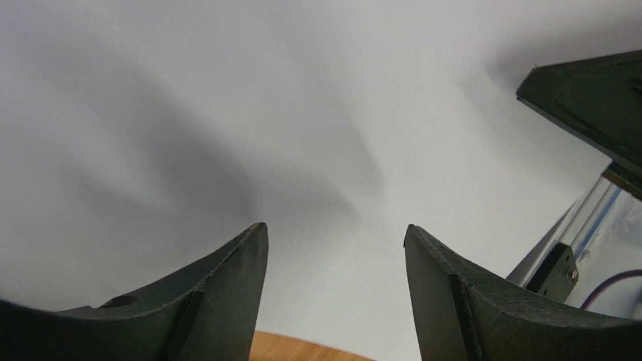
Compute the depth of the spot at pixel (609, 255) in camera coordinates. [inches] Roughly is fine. 16 in
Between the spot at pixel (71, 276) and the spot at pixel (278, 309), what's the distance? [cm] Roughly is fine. 9 cm
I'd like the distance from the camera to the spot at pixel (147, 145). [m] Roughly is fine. 0.13 m
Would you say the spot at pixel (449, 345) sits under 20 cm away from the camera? yes
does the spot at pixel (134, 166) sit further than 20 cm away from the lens no
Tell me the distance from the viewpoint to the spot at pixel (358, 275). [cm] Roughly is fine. 20 cm
